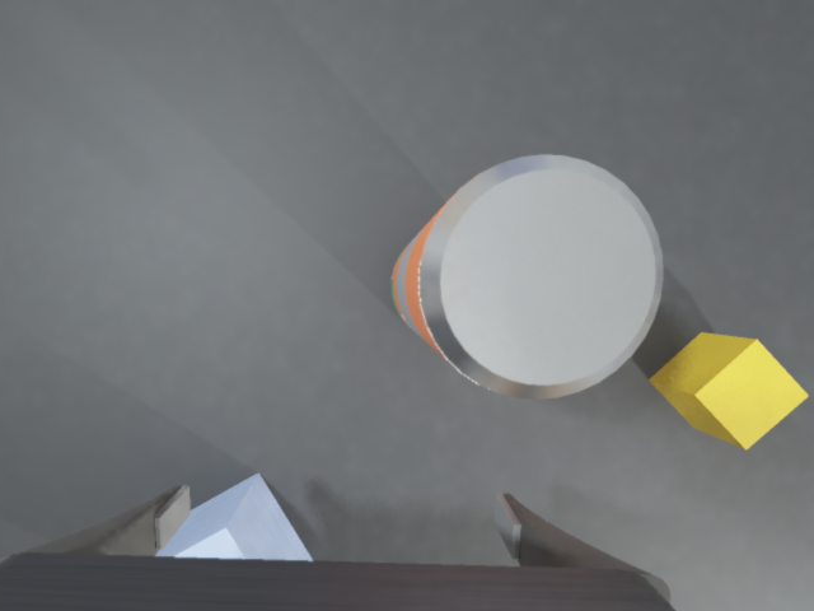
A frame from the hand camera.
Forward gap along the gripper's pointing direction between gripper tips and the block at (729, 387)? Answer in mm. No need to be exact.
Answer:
53 mm forward.
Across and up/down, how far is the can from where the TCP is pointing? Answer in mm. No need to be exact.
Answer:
44 mm right and 74 mm up should do it.
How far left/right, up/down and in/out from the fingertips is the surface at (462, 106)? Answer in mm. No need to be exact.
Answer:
52 mm right, 155 mm up and 87 mm forward to get there.
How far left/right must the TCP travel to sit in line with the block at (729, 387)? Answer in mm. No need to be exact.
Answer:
Roughly 161 mm right.
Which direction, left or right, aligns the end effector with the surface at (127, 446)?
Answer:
Pretty sure it's left.
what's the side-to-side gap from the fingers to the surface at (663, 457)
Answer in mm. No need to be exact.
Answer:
156 mm right, more or less.
